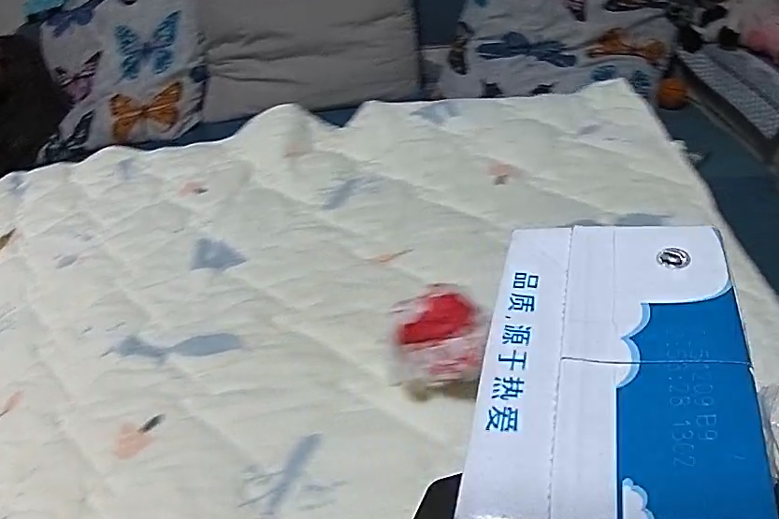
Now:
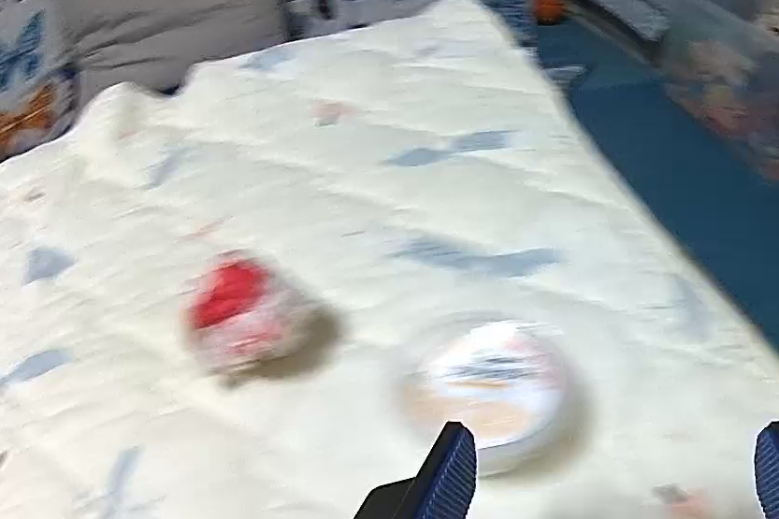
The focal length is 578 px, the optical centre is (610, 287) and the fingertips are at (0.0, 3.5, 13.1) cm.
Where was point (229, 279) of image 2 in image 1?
[441, 306]
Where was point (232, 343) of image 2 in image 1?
[441, 361]
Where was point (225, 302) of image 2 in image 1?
[440, 326]
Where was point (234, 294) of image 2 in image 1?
[446, 320]
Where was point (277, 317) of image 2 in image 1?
[479, 346]
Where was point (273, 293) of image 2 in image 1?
[479, 325]
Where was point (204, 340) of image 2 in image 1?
[410, 355]
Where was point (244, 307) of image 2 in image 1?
[457, 333]
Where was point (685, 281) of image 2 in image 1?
out of view
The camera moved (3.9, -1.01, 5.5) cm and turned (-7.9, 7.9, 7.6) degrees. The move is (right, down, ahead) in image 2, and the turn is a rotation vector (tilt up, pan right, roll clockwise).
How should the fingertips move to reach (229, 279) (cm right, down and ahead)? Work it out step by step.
Match in image 1: (441, 306)
Lens distortion: too large to triangulate
Estimated depth ≈ 19.7 cm
Right of the camera ≈ -15.4 cm
Down from the camera ≈ -0.4 cm
Offset = (right, down, depth) - fingertips = (-15.4, -0.4, 19.7) - (0.0, 3.5, 13.1) = (-15.4, -3.9, 6.6) cm
If I closed now, would that point be between the fingertips? no
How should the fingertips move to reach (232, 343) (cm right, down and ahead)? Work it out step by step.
Match in image 1: (441, 361)
Lens distortion: too large to triangulate
Estimated depth ≈ 19.5 cm
Right of the camera ≈ -15.2 cm
Down from the camera ≈ 2.2 cm
Offset = (right, down, depth) - fingertips = (-15.2, 2.2, 19.5) - (0.0, 3.5, 13.1) = (-15.2, -1.3, 6.4) cm
If I closed now, would that point be between the fingertips? no
